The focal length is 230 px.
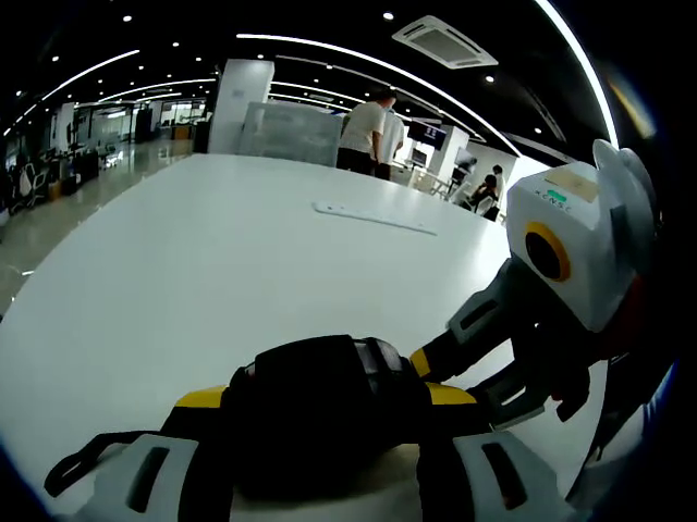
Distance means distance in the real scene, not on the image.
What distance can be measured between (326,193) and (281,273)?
36.0 cm

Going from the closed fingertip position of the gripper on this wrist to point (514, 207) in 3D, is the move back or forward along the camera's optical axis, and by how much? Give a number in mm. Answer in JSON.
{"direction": "back", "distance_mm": 20}

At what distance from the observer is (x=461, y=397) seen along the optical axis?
81 millimetres

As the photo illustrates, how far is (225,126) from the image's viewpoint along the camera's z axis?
12.094 ft

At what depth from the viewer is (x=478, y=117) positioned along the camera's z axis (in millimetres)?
3630

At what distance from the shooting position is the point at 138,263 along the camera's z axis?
18.2 cm

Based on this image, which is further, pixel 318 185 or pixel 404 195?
pixel 404 195

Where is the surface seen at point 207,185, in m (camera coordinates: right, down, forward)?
(-0.275, -0.193, 0.410)

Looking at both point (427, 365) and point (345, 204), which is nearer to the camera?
point (427, 365)

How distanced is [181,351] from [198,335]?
0.02 meters

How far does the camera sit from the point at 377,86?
433.6 centimetres

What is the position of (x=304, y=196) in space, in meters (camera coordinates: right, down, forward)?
(-0.069, -0.170, 0.470)

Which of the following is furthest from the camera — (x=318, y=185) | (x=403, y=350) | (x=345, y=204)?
(x=318, y=185)

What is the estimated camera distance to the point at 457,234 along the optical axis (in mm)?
589

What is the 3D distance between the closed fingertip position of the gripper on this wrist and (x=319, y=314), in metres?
0.09

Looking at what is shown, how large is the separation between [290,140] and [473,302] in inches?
42.37

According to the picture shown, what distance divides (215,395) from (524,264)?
17.6 cm

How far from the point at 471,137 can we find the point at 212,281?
7591mm

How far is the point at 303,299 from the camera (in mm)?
215

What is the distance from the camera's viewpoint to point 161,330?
0.14 metres

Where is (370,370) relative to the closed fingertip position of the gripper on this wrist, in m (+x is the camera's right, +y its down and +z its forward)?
(0.008, -0.026, -0.041)

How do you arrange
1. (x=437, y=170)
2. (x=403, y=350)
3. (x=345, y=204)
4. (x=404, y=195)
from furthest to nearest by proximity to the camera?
(x=437, y=170) > (x=404, y=195) > (x=345, y=204) > (x=403, y=350)

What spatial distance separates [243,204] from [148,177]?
1.094 feet

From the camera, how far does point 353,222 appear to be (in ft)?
1.36

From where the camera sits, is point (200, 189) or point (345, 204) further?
point (345, 204)

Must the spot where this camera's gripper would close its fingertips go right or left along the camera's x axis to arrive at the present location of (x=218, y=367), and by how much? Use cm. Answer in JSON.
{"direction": "left", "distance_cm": 8.5}

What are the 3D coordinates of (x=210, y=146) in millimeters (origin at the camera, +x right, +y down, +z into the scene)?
(-2643, -2720, 3764)
